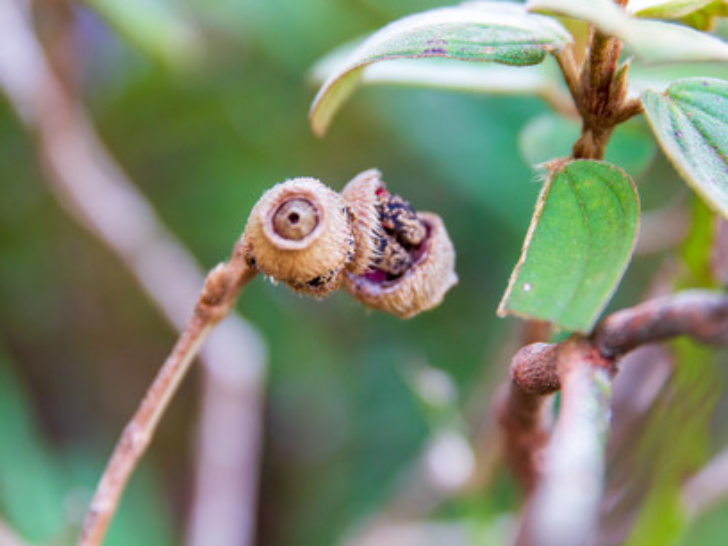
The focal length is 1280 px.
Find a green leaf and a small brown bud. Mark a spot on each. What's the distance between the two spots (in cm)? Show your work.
Green leaf: at (443, 43), depth ≈ 9.3 cm
Small brown bud: at (300, 236), depth ≈ 9.2 cm
Difference across the image ≈ 1.7 cm
Depth difference = 9.3 − 9.2 = 0.1 cm
Straight-line distance = √(difference across the image² + depth difference²) = √(1.7² + 0.1²) = 1.7 cm
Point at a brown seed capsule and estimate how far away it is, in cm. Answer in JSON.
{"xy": [405, 261], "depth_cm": 10.2}
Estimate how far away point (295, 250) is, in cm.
9.1
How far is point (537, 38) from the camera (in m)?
0.095
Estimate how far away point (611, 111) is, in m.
0.097
